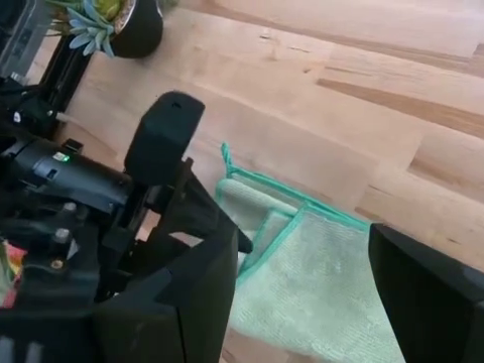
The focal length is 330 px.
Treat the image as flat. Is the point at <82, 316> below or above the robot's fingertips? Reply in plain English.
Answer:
In the image, the point at <82, 316> is below the robot's fingertips.
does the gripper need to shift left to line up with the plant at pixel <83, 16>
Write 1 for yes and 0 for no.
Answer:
1
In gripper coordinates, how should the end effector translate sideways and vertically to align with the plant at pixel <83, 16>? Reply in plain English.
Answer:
In gripper coordinates, pointing the fingers straight at the plant at pixel <83, 16> calls for a shift of 0.23 metres left and 0.10 metres up.
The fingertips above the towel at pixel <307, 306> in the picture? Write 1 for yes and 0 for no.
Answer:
1.
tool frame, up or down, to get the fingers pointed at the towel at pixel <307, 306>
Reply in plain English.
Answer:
In gripper coordinates, pointing straight at the towel at pixel <307, 306> requires the gripper to move down.
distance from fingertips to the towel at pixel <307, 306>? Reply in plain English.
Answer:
Something like 0.19 metres.
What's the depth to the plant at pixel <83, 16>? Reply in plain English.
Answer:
The plant at pixel <83, 16> sits about 0.37 metres away.
